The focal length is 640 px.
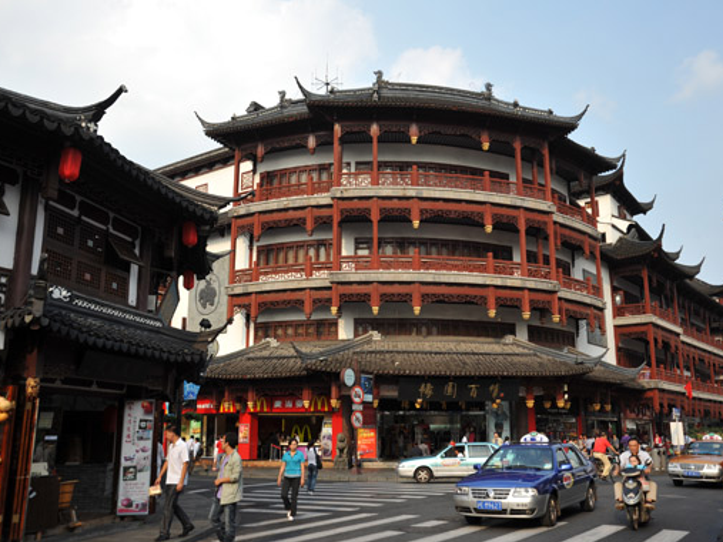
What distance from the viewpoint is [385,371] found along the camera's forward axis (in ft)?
87.3

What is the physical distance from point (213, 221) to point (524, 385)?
1898 cm

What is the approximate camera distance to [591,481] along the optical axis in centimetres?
1384

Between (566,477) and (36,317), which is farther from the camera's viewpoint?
(566,477)

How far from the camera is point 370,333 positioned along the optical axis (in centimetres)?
2946

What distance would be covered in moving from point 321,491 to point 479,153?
20510 mm

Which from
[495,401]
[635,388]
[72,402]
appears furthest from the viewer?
[635,388]

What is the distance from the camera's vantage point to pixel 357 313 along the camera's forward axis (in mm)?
30675

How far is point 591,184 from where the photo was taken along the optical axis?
3828 centimetres

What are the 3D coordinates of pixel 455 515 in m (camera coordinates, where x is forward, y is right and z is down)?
(13.20, 1.96, 5.09)

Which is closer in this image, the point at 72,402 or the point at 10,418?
the point at 10,418

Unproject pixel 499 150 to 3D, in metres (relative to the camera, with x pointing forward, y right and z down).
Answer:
(33.99, 7.41, -6.45)

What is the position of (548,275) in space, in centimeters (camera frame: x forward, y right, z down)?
(3161, 933, 25)

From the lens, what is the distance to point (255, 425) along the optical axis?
101 feet

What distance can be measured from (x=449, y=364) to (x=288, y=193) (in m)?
11.8

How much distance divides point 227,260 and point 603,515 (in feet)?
82.5

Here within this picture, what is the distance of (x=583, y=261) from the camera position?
37.3m

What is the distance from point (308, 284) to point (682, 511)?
19.5m

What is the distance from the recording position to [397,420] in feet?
97.1

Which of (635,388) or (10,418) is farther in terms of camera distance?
(635,388)

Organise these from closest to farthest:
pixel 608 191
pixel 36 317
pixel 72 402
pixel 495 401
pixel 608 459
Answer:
1. pixel 36 317
2. pixel 72 402
3. pixel 608 459
4. pixel 495 401
5. pixel 608 191

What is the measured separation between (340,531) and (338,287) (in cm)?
1798

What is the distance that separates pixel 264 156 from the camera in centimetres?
3382
